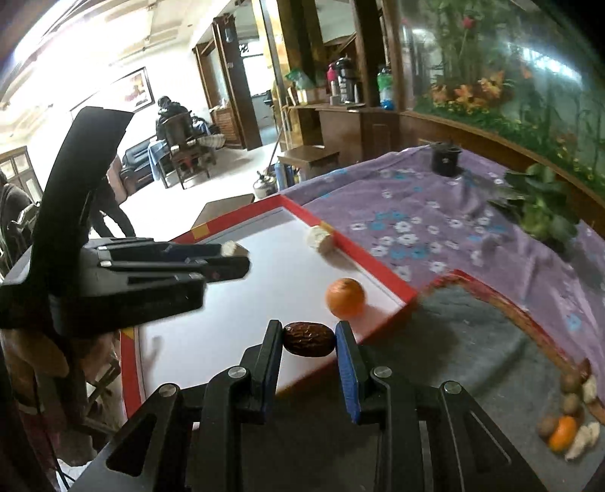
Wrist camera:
<question>Judging from the image, how far is the spot at pixel column 247, row 150 from the spot at pixel column 361, row 305 in inches?</question>
<answer>approx. 150.7in</answer>
<question>Answer this for the image: the spot at pixel column 325, row 253 closer to the camera than the spot at pixel column 429, row 315? Yes or no?</question>
<answer>no</answer>
<question>Quick one: depth of the spot at pixel column 339, row 452 in inches?</question>
<answer>approx. 4.9in</answer>
<question>what depth is the spot at pixel column 361, row 305 at
Give it in inches.</question>
<answer>approx. 7.4in</answer>
<question>The spot at pixel column 491, row 376 to the spot at pixel column 429, row 315, how far in inches?</question>
<answer>approx. 3.4in</answer>
<question>What depth would a depth sensor at the camera report for the spot at pixel column 491, row 376 in inches?</question>
<answer>approx. 5.3in</answer>
<question>Give an estimate of the distance between the spot at pixel column 383, row 380 and the spot at pixel column 325, row 253. Give it in inches.</question>
<answer>approx. 8.0in</answer>
<question>What's the camera's distance to the spot at pixel column 383, row 380 in inches?</question>
<answer>approx. 2.8in</answer>
